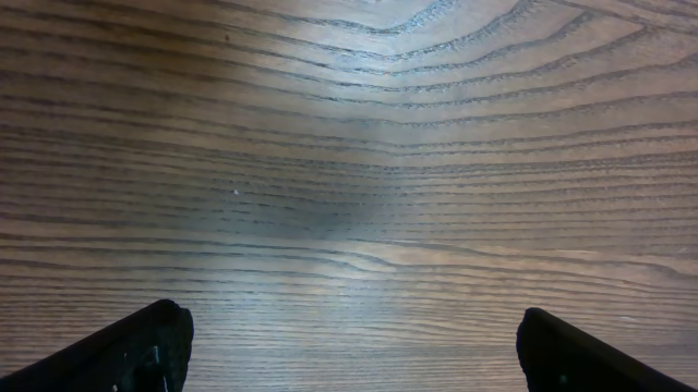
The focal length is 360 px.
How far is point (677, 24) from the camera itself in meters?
0.16

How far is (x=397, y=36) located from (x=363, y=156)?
5.2 cm

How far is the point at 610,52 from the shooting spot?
16.2cm

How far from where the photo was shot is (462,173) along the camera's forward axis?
17.4 cm

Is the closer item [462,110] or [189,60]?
[189,60]

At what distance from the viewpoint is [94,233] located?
6.06 inches

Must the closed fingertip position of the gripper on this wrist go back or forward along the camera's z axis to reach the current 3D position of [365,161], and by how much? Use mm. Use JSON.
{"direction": "forward", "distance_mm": 68}

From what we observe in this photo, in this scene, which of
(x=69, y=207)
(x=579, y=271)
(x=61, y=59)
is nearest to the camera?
(x=61, y=59)

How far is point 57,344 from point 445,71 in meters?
0.23

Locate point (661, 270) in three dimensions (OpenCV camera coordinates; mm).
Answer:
(202, 48, 227)

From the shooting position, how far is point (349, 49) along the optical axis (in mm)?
143

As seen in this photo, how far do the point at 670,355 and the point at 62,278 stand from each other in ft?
1.30

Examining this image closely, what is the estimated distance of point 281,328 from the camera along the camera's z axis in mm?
192

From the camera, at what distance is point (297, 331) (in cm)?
19.5

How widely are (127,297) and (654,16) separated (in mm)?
278

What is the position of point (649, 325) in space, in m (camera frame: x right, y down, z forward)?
(0.212, 0.091, 0.248)

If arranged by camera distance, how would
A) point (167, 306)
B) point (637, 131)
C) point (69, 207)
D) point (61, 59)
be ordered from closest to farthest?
point (167, 306)
point (61, 59)
point (69, 207)
point (637, 131)

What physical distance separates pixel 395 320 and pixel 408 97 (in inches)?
4.95

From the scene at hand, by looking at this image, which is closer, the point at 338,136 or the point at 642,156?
the point at 338,136

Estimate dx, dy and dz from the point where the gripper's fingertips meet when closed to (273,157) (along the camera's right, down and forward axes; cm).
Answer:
(-3.3, -5.1, 6.0)

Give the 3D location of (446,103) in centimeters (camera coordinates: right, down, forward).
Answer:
(4.3, -4.2, 15.9)

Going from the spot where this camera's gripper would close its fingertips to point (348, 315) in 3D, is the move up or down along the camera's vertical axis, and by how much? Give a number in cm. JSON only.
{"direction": "down", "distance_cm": 3.2}

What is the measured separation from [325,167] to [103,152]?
9.1cm

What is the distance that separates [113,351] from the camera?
69 mm

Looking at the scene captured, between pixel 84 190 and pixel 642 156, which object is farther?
pixel 642 156

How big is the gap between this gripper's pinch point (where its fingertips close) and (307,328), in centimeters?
11.0

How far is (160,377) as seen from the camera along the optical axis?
0.09 metres
